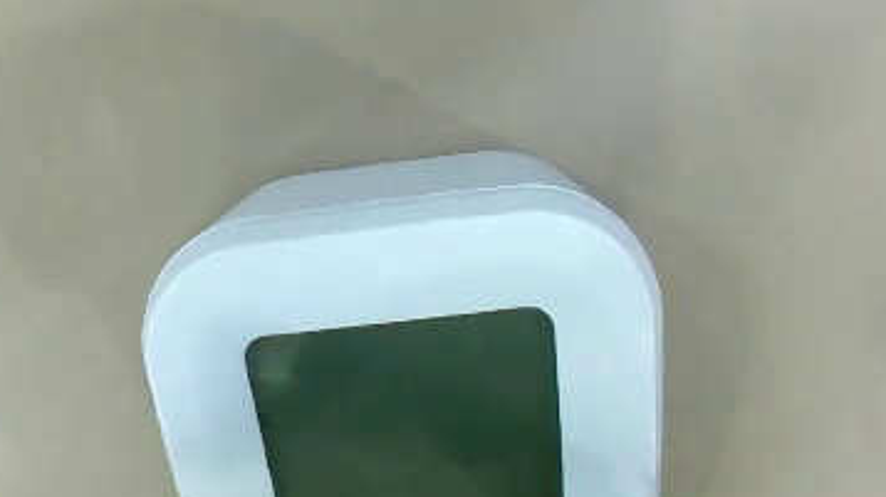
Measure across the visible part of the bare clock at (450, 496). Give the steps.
Actual size ≈ 5.9 cm
Edge pixels: (181, 496), (657, 496)
Apparent size = 657 - 181 = 476 px
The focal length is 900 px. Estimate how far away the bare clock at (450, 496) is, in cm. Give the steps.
Depth = focal length * actual size / apparent size = 900 * 5.9 / 476 = 11.2 cm
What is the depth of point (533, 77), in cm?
12.7
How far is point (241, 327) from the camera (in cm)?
10.3
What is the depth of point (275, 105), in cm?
13.2
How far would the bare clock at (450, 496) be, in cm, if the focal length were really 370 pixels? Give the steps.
Depth = focal length * actual size / apparent size = 370 * 5.9 / 476 = 4.6 cm
